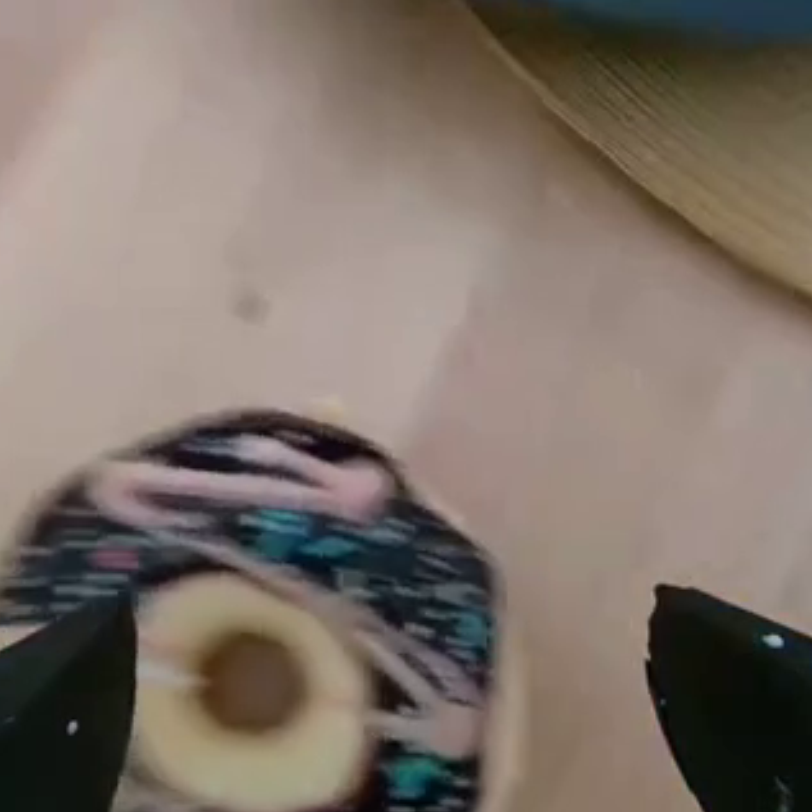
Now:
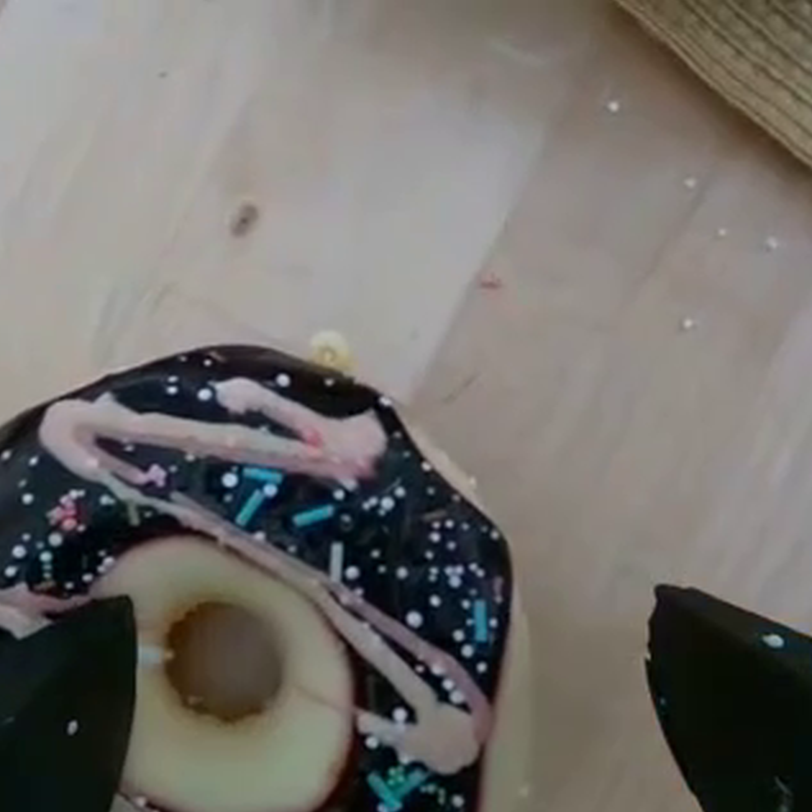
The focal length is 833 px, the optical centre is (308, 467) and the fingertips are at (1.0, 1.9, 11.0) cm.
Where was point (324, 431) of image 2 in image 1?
[330, 476]
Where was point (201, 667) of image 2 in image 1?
[238, 681]
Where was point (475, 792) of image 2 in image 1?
[477, 776]
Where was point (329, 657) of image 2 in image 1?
[343, 666]
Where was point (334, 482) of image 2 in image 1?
[341, 519]
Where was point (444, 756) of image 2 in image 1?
[447, 745]
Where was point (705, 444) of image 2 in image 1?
[660, 479]
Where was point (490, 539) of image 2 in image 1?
[479, 558]
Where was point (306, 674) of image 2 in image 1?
[325, 682]
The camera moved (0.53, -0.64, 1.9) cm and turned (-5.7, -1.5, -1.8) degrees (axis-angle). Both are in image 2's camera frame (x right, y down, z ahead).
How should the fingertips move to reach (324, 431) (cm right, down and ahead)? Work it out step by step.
Same point in image 1: (330, 476)
Lens distortion: small
Without the rotation = (330, 476) rotated by (5.7, 1.5, 1.8) degrees = (353, 394)
Shift in y = 394 - 431 = -37 px
Pixels from centre = 394 - 467 = -73 px
Depth = (focal length · move down - pixels from centre · move ahead) / shift = (833 · (-0.64) - (-73) · 1.9) / (-37) = (-533.12 - (-138.7)) / (-37) = -394.42 / (-37) = 10.7 cm
Right of the camera = (x - centre x) · depth / focal length = (324 - 308) · 10.7 / 833 = 0.2 cm
Down from the camera = (y - centre y) · depth / focal length = (431 - 467) · 10.7 / 833 = -0.5 cm
Offset = (right, down, depth) - fingertips = (0.2, -0.5, 10.7) - (1.0, 1.9, 11.0) = (-0.8, -2.4, -0.3) cm
Between the fingers? no
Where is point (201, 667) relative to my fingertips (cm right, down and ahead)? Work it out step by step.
Same point in image 1: (238, 681)
Lens distortion: small
Without the rotation = (238, 681) rotated by (5.7, 1.5, 1.8) degrees = (256, 592)
Shift in y = 592 - 667 = -75 px
Pixels from centre = 592 - 467 = 125 px
Depth = (focal length · move down - pixels from centre · move ahead) / shift = (833 · (-0.64) - 125 · 1.9) / (-75) = (-533.12 - 237.5) / (-75) = -770.62 / (-75) = 10.3 cm
Right of the camera = (x - centre x) · depth / focal length = (201 - 308) · 10.3 / 833 = -1.3 cm
Down from the camera = (y - centre y) · depth / focal length = (667 - 467) · 10.3 / 833 = 2.5 cm
Offset = (right, down, depth) - fingertips = (-1.3, 2.5, 10.3) - (1.0, 1.9, 11.0) = (-2.3, 0.6, -0.7) cm
Between the fingers? maybe
